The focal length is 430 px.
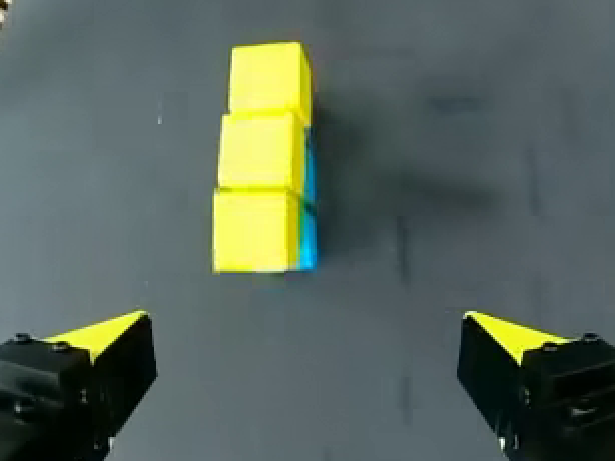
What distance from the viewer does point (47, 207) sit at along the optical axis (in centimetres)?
28.7

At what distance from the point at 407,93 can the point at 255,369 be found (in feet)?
0.637

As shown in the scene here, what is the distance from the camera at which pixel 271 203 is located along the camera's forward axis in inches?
6.47

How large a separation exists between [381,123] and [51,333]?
0.287 meters

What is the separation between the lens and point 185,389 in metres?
0.259

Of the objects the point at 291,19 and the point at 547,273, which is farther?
the point at 291,19

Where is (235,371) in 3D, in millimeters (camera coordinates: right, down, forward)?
(-45, 90, 254)

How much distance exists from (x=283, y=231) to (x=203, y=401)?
6.21 inches

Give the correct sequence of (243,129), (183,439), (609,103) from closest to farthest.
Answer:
1. (243,129)
2. (609,103)
3. (183,439)

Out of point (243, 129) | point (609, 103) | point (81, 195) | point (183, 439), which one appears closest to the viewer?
point (243, 129)

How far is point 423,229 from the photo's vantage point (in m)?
0.239

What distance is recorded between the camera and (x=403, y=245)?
0.241 metres

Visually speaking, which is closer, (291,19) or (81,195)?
(291,19)

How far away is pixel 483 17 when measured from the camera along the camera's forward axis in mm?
237

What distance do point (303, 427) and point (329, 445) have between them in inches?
0.79

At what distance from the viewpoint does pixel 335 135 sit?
251 millimetres

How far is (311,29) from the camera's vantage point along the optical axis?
0.845 feet

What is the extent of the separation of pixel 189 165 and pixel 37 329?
0.188 m

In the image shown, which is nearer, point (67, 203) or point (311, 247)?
point (311, 247)

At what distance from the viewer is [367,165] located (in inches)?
9.71

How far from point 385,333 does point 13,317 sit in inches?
11.59

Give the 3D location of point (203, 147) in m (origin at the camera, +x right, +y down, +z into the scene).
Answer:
(-0.068, -0.053, 0.265)

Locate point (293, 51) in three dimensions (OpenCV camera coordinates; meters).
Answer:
(-0.006, -0.075, 0.166)
